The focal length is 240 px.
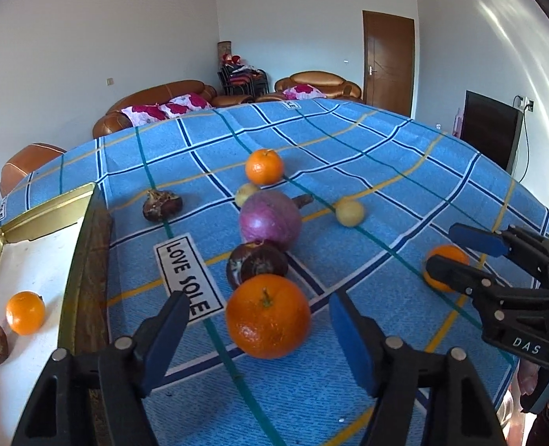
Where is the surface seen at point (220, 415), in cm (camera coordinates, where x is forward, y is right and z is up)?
(9.5, -2.7, -10.2)

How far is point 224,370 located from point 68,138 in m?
2.763

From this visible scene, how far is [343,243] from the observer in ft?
0.671

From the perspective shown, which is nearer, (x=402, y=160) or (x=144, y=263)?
(x=144, y=263)

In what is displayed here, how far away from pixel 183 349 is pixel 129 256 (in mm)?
116

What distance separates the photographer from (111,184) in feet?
0.940

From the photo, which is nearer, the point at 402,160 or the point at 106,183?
the point at 106,183

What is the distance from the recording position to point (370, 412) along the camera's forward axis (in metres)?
0.093

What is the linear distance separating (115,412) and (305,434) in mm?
98

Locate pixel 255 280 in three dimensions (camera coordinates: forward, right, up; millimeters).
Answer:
(127, -10, -31)

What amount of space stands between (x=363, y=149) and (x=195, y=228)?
300 mm

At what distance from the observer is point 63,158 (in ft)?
0.974

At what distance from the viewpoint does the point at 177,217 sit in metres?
0.244

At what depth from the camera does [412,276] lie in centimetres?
16.9

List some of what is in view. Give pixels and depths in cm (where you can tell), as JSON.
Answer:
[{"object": "purple fruit", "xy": [270, 219], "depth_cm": 16.6}, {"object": "gold tin", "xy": [49, 208]}, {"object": "orange", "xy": [268, 316], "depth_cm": 11.1}]

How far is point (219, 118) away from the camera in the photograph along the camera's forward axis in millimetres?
401

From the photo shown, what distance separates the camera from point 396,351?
62 millimetres

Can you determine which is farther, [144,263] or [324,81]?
[324,81]
